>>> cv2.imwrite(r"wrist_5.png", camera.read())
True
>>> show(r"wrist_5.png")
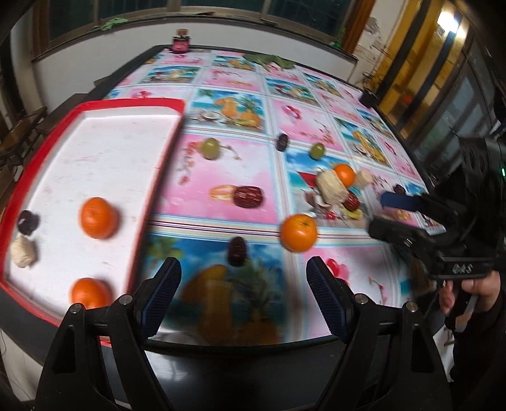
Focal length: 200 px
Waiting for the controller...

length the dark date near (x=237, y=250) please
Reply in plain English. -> I'd guess 2.6 cm.
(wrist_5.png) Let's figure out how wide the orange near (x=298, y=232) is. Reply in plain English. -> Close to 3.7 cm.
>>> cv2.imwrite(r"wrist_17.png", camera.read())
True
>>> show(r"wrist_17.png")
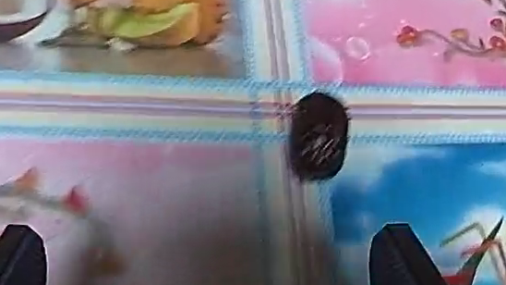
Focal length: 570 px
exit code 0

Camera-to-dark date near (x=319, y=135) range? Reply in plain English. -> Estimated at 16.8 cm.
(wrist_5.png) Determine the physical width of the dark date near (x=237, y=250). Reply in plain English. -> 1.7 cm, roughly.
